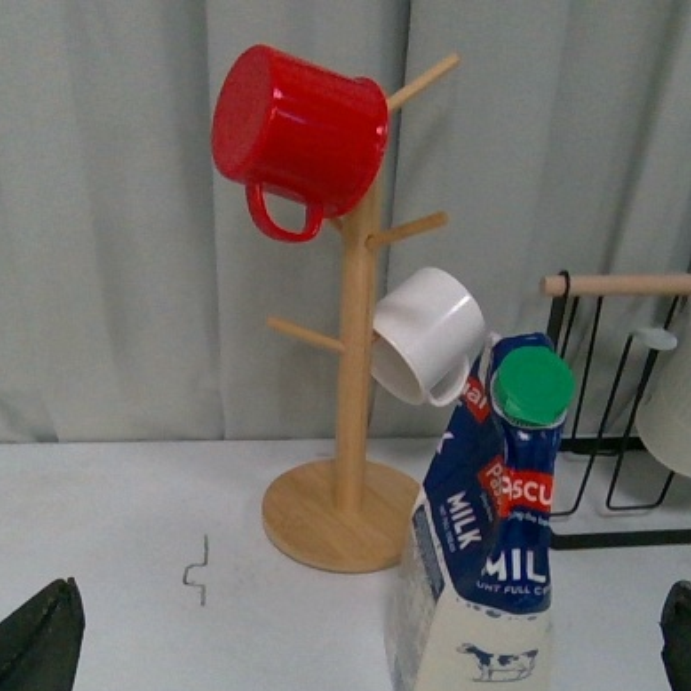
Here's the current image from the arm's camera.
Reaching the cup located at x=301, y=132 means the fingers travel 5 millimeters left, 27 millimeters up and 283 millimeters forward.
